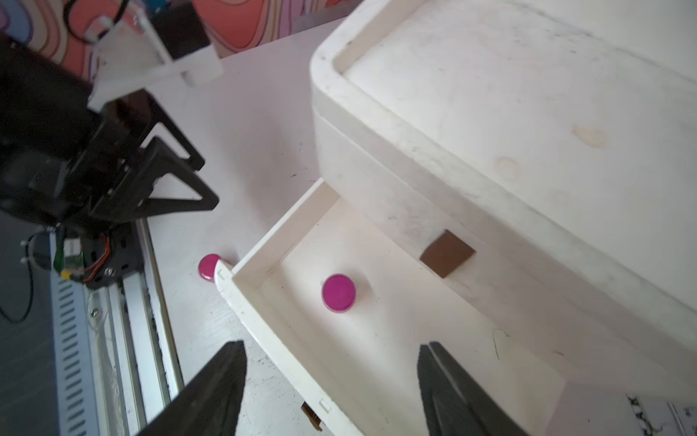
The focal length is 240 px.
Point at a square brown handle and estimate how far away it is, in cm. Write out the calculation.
Pixel: (446, 252)
Edge pixels: (433, 241), (458, 266)
Apparent size = sqrt((458 - 433)^2 + (266 - 241)^2) = 35 px
Physical size ≈ 2.4 cm
Distance from the camera = focal length * physical size / apparent size = 240 * 2.4 / 35 = 16.5 cm
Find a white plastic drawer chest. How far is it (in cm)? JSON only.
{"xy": [528, 113], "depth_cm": 15.5}
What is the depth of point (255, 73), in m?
0.506
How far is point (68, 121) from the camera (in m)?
0.163
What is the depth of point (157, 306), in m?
0.329
